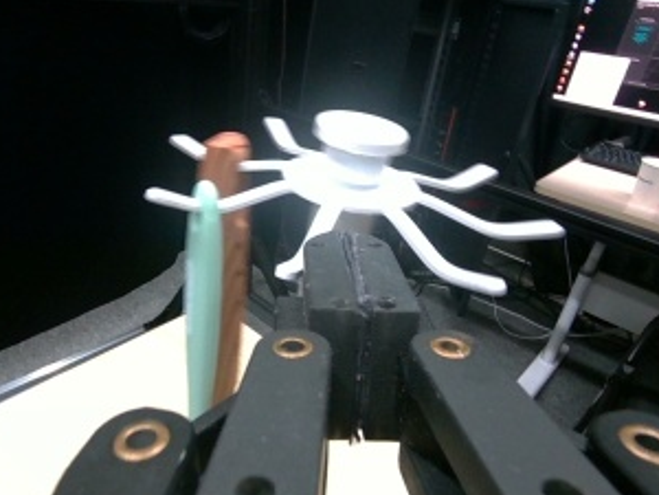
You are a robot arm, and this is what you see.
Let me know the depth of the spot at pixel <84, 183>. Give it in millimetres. Approx. 1282 mm.
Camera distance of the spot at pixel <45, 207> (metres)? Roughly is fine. Approx. 1.22 m.
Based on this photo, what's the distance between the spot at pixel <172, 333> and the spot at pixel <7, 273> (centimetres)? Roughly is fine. Approx. 82 cm.
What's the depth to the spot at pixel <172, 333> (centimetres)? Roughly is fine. Approx. 69 cm.
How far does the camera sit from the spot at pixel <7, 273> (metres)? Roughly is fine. Approx. 1.22 m.
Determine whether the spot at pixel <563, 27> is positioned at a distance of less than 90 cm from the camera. No.
